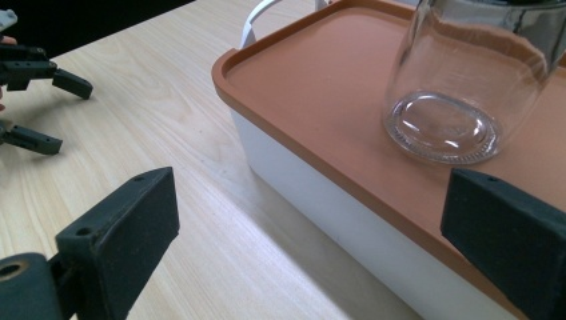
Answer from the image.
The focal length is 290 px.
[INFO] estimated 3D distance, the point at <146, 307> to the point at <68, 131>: 0.243 m
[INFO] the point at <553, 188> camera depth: 0.136 m
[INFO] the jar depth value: 0.131 m
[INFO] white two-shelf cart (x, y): White two-shelf cart not found
